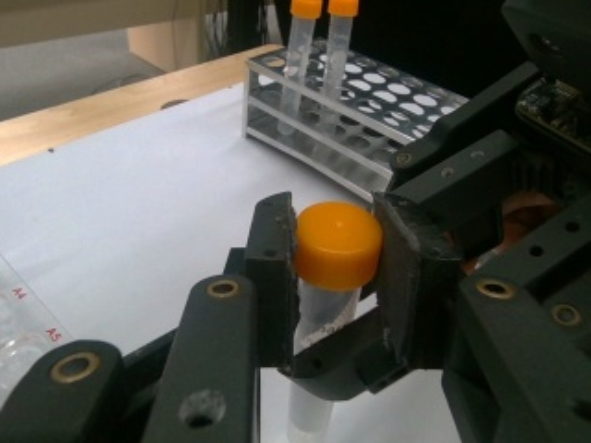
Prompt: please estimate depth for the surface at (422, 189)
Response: 129 millimeters

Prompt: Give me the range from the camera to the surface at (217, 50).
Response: 1802 millimeters

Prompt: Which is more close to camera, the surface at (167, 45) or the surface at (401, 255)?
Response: the surface at (401, 255)

